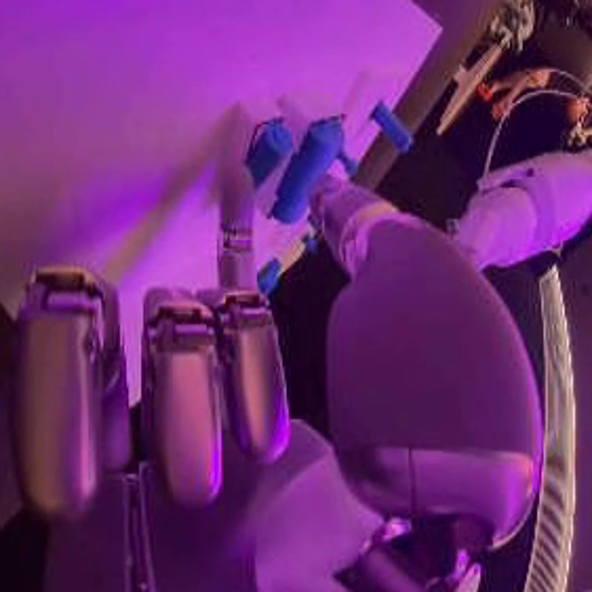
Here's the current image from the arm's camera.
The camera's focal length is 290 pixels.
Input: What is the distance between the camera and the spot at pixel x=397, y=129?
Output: 0.221 m
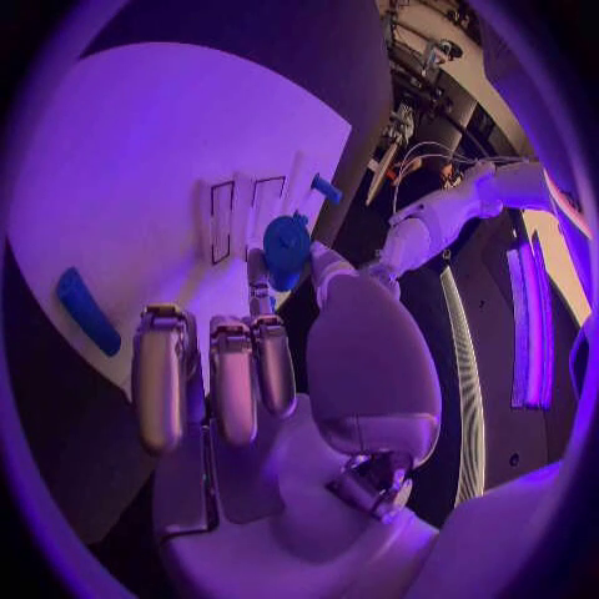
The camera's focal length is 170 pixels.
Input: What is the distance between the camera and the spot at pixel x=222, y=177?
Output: 0.100 m
